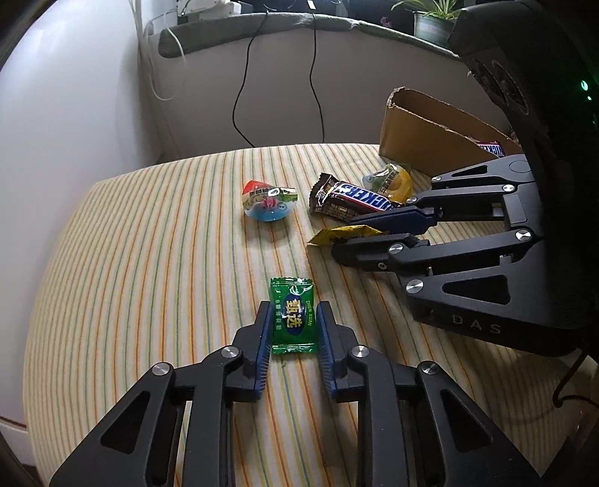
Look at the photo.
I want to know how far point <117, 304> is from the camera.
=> I'd estimate 11.3 centimeters.
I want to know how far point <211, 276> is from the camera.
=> I'd estimate 13.1 centimeters.
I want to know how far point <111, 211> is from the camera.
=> I'd estimate 16.5 centimeters.
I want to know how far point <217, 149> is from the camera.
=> I'd estimate 49.9 centimeters.
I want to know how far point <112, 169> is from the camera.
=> I'd estimate 27.1 centimeters.
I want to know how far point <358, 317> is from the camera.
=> I'd estimate 12.0 centimeters.
